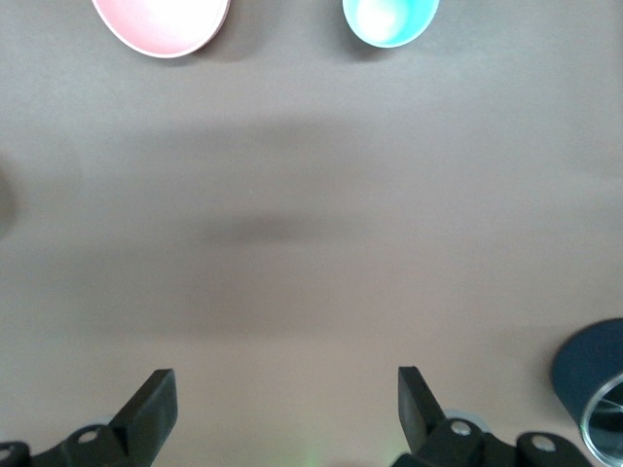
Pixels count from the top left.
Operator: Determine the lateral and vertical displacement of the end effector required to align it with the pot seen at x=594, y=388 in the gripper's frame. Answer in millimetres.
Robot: right: 337, down: 148
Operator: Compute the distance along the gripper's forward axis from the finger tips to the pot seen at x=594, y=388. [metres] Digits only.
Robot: 0.249
